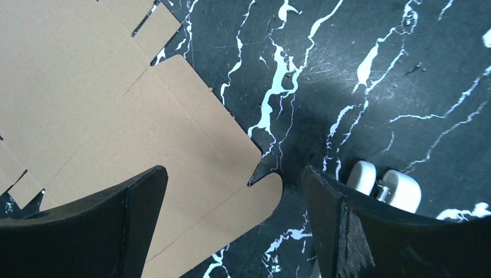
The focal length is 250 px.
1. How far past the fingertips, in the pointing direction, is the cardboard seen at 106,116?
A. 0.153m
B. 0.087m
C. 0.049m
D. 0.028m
B. 0.087m
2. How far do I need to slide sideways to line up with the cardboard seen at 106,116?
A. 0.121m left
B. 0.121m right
A. 0.121m left
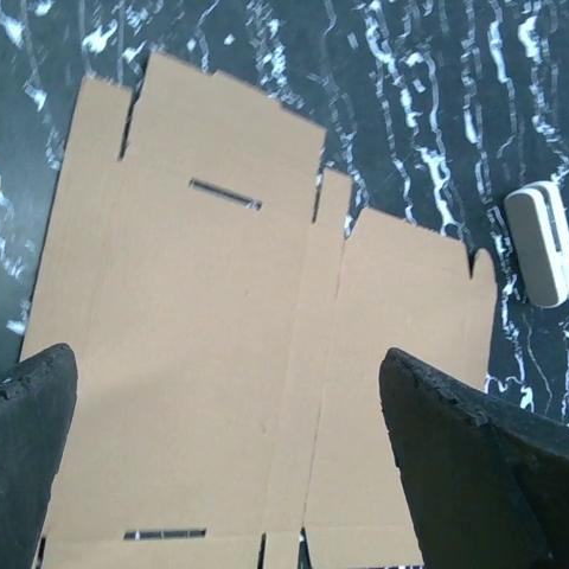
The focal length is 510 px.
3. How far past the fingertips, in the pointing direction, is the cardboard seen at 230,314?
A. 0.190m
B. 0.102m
B. 0.102m
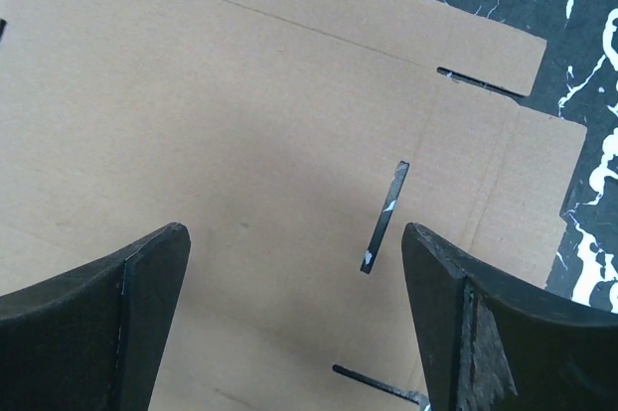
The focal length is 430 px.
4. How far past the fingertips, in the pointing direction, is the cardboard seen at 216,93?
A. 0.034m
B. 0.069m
B. 0.069m
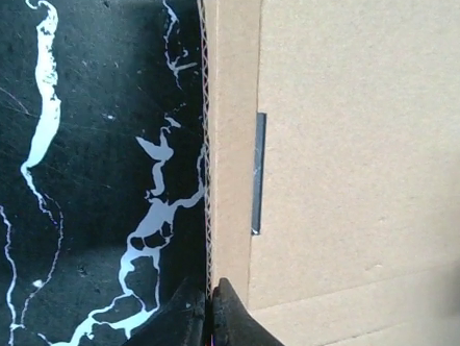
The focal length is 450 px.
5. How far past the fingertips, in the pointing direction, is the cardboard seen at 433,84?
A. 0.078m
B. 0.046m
A. 0.078m
